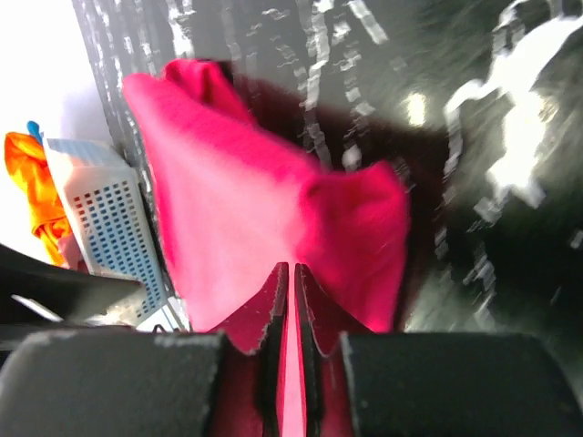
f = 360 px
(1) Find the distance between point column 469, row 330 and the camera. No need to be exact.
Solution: approx. 11 centimetres
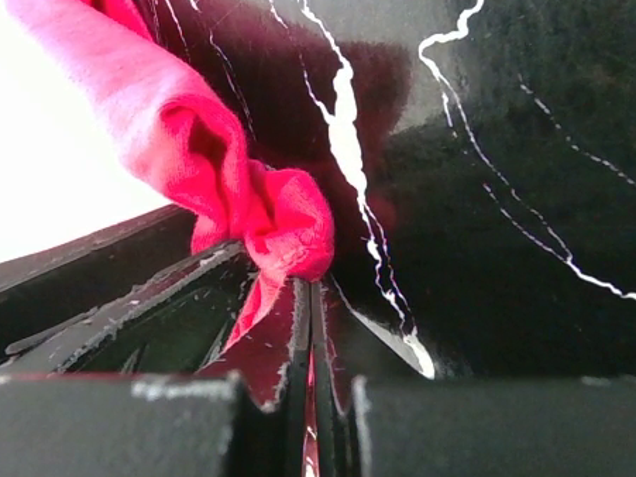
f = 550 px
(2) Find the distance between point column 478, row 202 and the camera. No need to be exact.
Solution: approx. 10 centimetres
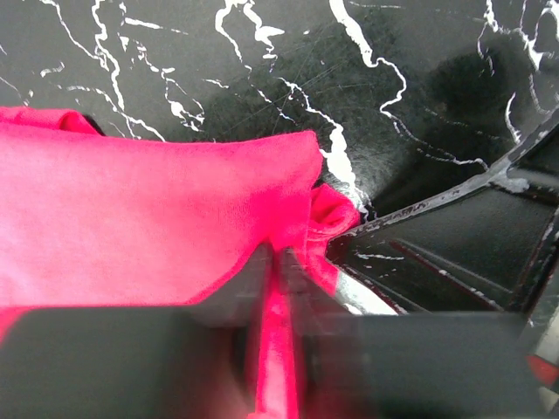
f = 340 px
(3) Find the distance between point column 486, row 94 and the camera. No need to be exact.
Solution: approx. 16 centimetres
